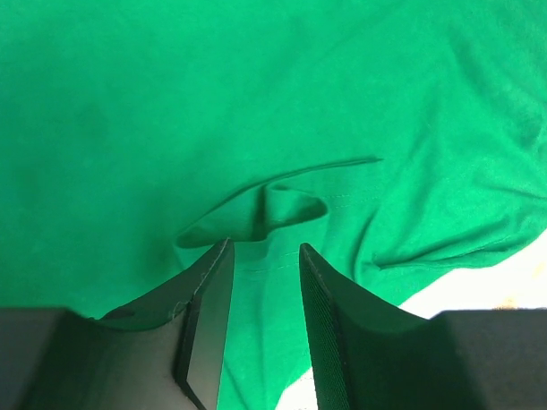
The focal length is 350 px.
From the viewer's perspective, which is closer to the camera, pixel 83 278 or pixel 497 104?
pixel 83 278

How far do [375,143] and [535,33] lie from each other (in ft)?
0.42

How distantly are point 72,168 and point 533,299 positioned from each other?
1.338 feet

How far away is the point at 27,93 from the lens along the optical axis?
0.413 ft

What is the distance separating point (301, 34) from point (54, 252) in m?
0.15

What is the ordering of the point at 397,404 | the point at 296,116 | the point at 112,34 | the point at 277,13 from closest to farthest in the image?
the point at 397,404
the point at 112,34
the point at 277,13
the point at 296,116

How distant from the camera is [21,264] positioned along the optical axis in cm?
14.5

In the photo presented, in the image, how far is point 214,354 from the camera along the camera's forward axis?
0.11m

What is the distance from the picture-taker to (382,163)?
0.20 meters

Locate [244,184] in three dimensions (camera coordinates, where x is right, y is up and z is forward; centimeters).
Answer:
(-1.4, 1.0, 17.4)

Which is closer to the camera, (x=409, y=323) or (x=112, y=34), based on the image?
(x=409, y=323)

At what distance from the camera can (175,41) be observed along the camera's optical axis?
0.14 meters

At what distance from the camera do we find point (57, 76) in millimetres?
128

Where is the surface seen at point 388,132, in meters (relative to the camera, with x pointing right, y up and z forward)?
(0.065, 0.041, 0.199)

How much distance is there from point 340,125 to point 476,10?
4.03 inches

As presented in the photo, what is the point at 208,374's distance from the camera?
99 millimetres

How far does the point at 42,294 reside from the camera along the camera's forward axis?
0.15 meters
